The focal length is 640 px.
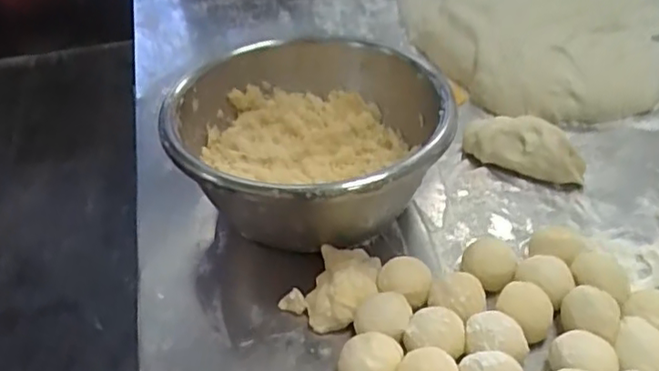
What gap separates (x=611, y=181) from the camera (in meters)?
0.595

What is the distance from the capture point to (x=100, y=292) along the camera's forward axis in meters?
1.747

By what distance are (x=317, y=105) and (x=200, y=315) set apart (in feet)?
0.818

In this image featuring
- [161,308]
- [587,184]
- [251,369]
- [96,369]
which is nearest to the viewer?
[251,369]

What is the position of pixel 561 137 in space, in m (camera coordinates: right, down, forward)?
(0.219, -0.045, 0.606)

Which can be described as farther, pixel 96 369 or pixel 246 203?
pixel 96 369

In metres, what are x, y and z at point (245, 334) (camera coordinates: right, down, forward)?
(-0.065, 0.115, 0.494)

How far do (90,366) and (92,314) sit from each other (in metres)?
0.140

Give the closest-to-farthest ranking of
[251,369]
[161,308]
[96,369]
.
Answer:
[251,369] < [161,308] < [96,369]

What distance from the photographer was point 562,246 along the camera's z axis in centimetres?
49.1

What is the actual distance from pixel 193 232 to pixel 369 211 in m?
0.196

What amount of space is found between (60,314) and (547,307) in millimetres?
1607

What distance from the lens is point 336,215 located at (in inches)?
18.90

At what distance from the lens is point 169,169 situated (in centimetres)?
65.5

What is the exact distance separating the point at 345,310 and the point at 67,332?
1.480 meters

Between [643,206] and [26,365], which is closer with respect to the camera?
[643,206]

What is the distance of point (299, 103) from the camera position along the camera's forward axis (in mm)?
661

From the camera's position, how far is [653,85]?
2.116 ft

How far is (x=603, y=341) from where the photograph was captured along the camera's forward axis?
42.7 cm

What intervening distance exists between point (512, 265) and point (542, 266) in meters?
0.024

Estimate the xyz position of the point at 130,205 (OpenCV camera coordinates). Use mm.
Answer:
(-582, 57, 1876)

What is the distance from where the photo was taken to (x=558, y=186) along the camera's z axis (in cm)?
58.7
